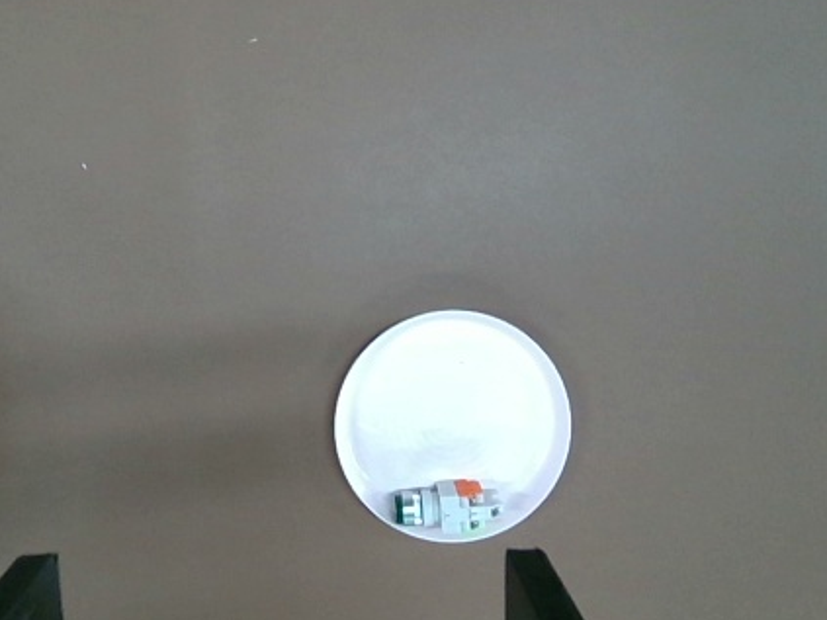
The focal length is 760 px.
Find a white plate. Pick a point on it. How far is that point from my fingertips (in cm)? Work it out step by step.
Where the fingertips would meet: at (283, 566), depth ≈ 16.4 cm
White plate: at (452, 396), depth ≈ 60.4 cm
Forward = object depth - fingertip depth = 60.4 - 16.4 = 44.0 cm
Right of the fingertips ≈ 10.6 cm
Down from the fingertips ≈ 2.4 cm
Distance = sqrt(forward^2 + right^2 + down^2) = sqrt(44.0^2 + 10.6^2 + 2.4^2) = 45.3 cm
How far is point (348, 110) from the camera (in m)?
0.595
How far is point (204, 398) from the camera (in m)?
0.612
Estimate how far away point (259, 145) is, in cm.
59.8
